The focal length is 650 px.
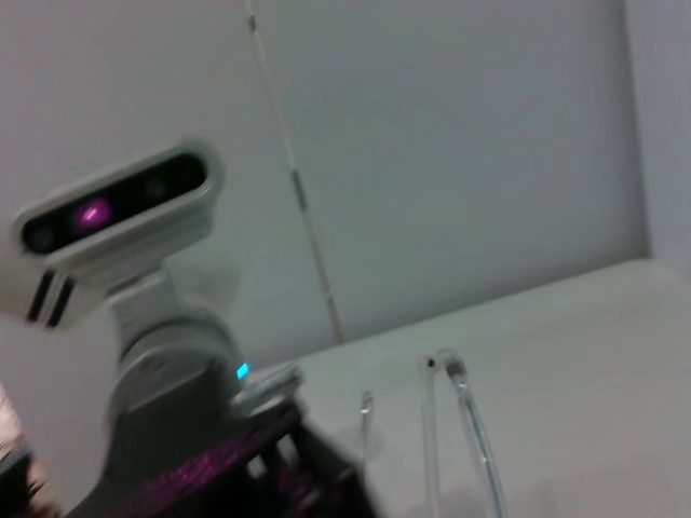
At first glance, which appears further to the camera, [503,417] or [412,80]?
[412,80]

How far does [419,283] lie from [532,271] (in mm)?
133

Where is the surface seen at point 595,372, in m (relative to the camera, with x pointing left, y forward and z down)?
(-0.212, 0.575, 0.098)

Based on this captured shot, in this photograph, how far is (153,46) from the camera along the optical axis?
1.997 ft

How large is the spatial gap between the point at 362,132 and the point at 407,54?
0.284ft

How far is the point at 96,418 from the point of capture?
2.430 ft

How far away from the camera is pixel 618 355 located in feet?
1.942

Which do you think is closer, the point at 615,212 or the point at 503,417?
the point at 503,417

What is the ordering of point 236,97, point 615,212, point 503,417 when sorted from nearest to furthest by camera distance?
point 503,417 < point 236,97 < point 615,212

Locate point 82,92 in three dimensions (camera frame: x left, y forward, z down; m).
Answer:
(0.251, 0.615, -0.158)

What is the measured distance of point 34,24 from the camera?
23.20 inches

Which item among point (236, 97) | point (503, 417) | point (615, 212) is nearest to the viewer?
point (503, 417)

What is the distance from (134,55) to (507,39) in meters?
0.359

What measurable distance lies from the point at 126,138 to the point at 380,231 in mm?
273

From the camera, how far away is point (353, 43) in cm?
63.1

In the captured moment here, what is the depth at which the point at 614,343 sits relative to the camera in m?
0.612

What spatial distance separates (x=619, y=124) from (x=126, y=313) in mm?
580

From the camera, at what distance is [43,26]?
591 mm

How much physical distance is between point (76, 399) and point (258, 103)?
0.385 m

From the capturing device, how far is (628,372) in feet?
1.855

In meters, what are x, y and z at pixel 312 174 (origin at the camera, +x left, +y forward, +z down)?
(0.041, 0.673, -0.090)

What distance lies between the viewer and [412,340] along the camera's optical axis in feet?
2.319

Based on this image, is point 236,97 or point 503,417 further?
point 236,97
